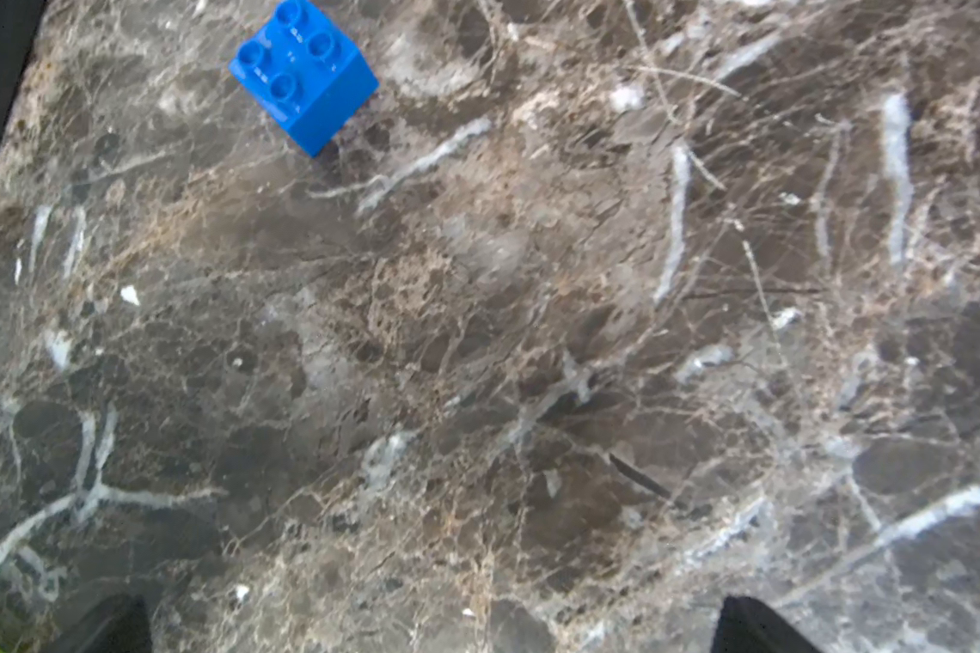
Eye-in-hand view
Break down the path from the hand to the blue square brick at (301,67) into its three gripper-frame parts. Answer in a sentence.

Travel 40 mm left, 64 mm up and 123 mm forward.

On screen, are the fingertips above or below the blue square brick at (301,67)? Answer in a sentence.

The fingertips appear below the blue square brick at (301,67) in the image.

